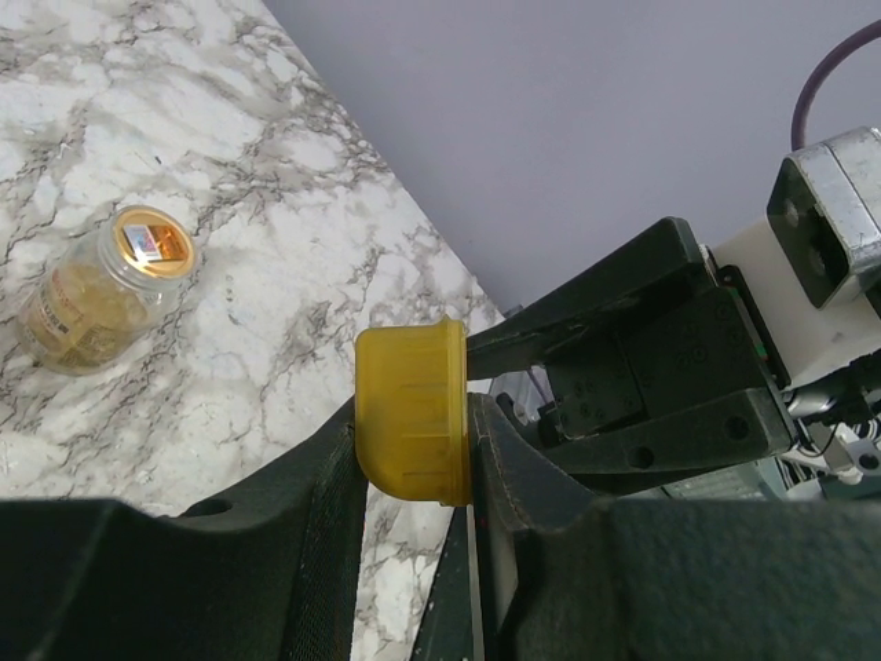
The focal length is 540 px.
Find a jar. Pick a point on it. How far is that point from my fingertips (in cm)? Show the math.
Where the fingertips would meet: at (419, 404), depth ≈ 14.9 cm
Jar: at (103, 289), depth ≈ 23.9 cm
Ahead = object depth - fingertip depth = 23.9 - 14.9 = 9.0 cm
Right of the fingertips ≈ -14.6 cm
Down from the fingertips ≈ -4.0 cm
Total distance = √(ahead² + right² + down²) = √(9.0² + (-14.6)² + (-4.0)²) = 17.6 cm
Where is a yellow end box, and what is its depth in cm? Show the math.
Location: (410, 405)
Edges: (408, 326), (413, 500)
Size in pixels = √((413 - 408)² + (500 - 326)²) = 174 px
Real size ≈ 3.6 cm
Depth = focal length · real size / size in pixels = 540 · 3.6 / 174 = 11.2 cm
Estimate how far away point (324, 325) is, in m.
0.46
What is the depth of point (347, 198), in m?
0.59
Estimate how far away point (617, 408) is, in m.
0.23
